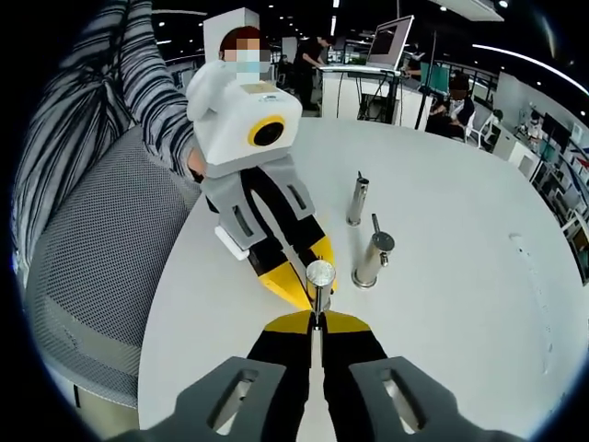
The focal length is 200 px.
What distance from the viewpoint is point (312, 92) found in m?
3.476

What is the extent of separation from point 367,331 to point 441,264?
186mm

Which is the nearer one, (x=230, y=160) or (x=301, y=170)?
(x=230, y=160)

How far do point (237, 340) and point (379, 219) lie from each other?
0.222m

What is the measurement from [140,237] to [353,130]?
521 millimetres

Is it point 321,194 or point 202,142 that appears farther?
point 321,194

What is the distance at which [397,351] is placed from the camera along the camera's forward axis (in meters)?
0.140

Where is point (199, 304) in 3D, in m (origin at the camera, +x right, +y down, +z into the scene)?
(-0.113, 0.084, 0.171)

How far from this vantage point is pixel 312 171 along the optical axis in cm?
32.3

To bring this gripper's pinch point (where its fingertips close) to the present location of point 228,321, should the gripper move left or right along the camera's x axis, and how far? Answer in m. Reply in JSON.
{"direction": "left", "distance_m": 0.079}

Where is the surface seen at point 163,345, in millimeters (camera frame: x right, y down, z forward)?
(-151, 127, 133)

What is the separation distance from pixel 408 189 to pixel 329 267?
0.809ft

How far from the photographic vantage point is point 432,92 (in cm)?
118.0

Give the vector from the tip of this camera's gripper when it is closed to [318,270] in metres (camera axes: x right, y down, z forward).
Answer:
(0.005, -0.031, 0.006)

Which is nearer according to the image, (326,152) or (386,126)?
(326,152)

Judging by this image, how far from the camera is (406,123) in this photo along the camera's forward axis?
5.568 feet

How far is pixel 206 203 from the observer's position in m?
0.275

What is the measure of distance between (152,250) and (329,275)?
25.2 centimetres

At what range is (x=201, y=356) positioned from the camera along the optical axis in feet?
0.439

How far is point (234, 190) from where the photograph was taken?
143 mm

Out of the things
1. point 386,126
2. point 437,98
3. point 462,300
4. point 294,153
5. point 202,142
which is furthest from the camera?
point 437,98

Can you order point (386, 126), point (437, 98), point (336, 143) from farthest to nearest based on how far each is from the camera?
point (437, 98) > point (386, 126) > point (336, 143)

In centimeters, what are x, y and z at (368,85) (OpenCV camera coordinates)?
(62.5, -141.0, 151.9)

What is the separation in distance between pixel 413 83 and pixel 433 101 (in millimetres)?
394

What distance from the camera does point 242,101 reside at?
93mm

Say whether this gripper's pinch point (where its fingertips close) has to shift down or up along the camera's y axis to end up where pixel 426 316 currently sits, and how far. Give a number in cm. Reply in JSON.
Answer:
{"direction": "down", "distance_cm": 3.4}

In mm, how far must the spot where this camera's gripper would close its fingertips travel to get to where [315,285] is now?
21
